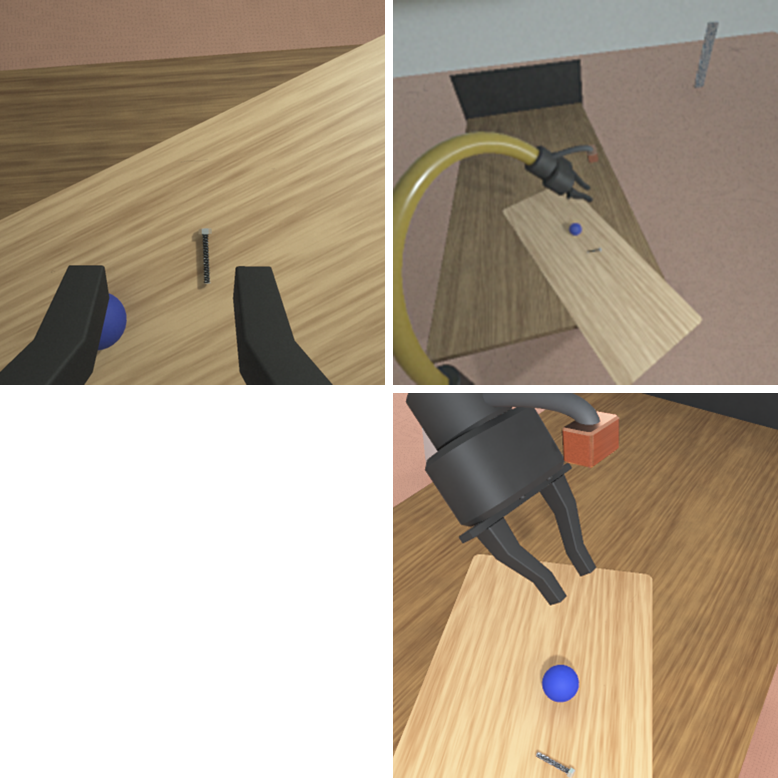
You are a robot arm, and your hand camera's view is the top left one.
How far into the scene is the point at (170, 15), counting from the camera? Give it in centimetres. It's 126.6 centimetres away.
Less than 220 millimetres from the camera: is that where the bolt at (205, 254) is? Nope.
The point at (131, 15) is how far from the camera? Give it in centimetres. About 126.9 centimetres from the camera.
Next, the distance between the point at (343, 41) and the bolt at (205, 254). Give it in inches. approx 43.8 inches
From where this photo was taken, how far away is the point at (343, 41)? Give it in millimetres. 1243 millimetres from the camera.
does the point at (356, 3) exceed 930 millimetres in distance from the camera Yep.
